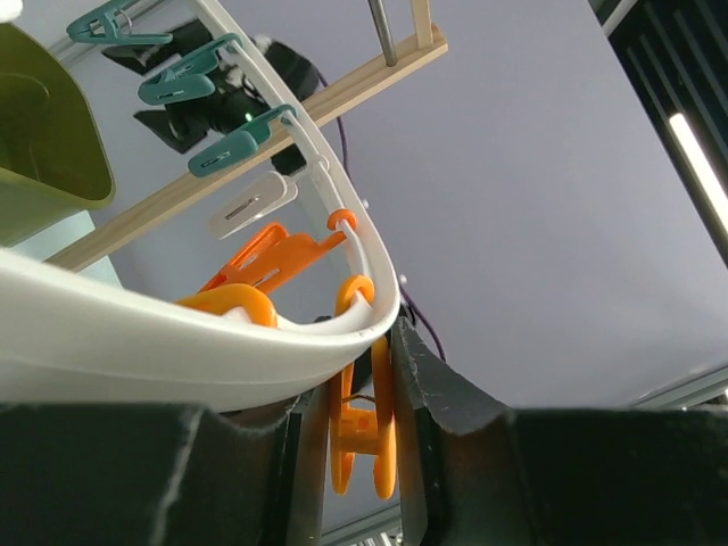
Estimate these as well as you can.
I'd like to know how much farther the point at 535,206 is than the orange plastic clip at 358,443 from where the camera is.
=> 61.0 centimetres behind.
Work out how far the point at 34,79 is from the camera's viewpoint.
=> The camera is 61.4 centimetres from the point at 34,79.
Which is nearer in depth, the point at 441,469 or the point at 611,185?
=> The point at 441,469 is nearer.
I'd like the distance from the camera to the point at 710,203.
=> Depth: 238.0 centimetres.
